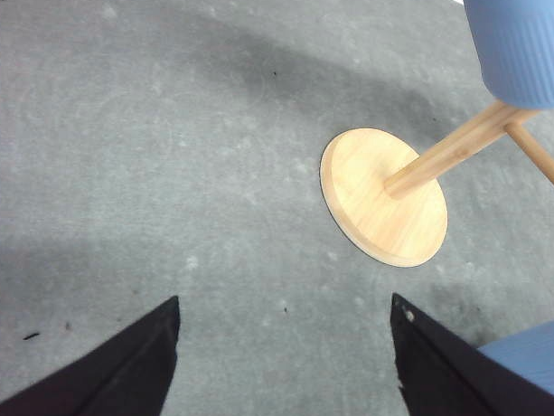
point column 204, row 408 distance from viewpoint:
0.263 metres.
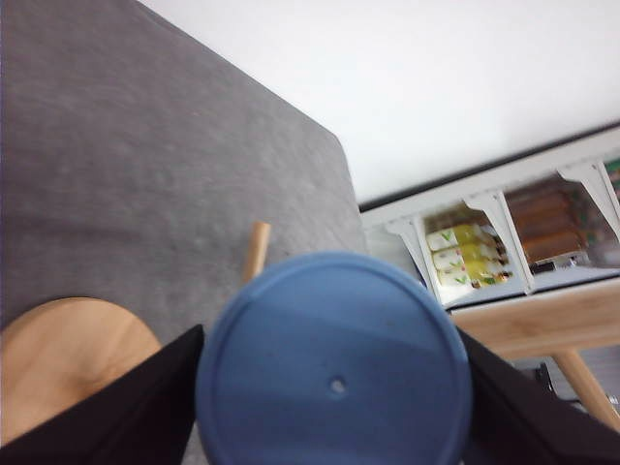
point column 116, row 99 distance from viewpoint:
0.431 metres.
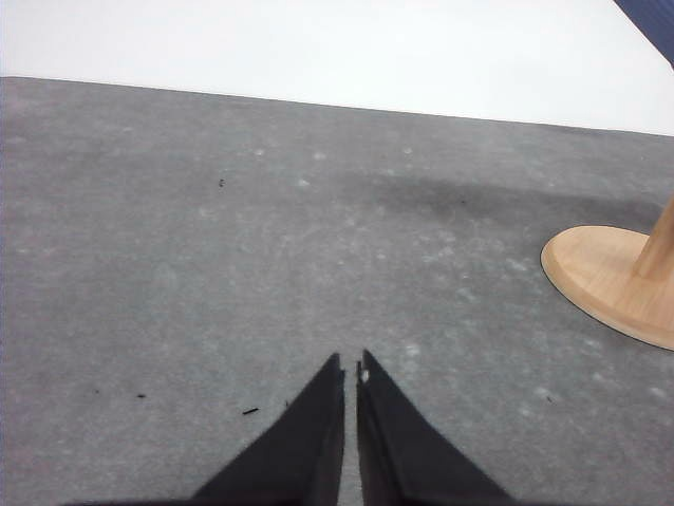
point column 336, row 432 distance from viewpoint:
0.098 metres.
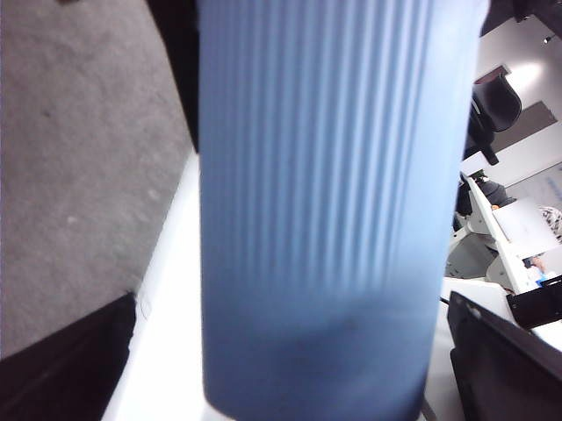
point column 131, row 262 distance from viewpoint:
0.325 metres.
